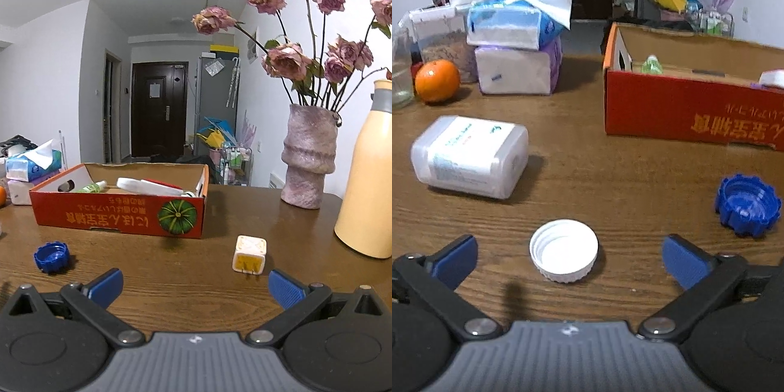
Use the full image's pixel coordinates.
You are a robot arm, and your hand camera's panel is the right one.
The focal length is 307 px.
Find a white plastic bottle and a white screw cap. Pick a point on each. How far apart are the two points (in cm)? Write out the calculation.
White plastic bottle: at (469, 162), depth ~ 21.7 cm
White screw cap: at (563, 255), depth ~ 17.7 cm
Gap in the image plane ~ 9.0 cm
Depth gap = 21.7 - 17.7 = 4.0 cm
Straight-line distance = sqrt(gap in the image plane**2 + depth gap**2) = sqrt(9.0**2 + 4.0**2) = 9.8 cm
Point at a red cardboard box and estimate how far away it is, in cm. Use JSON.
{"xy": [732, 118], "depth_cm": 27.0}
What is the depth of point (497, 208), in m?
0.231
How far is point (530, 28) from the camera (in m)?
0.338
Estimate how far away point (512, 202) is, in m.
0.236
